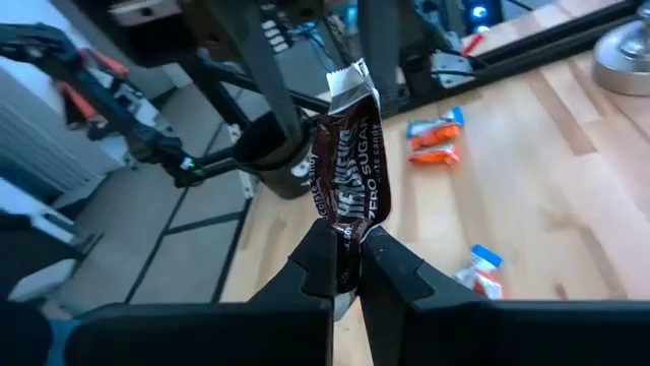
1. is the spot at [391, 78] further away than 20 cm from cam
No.
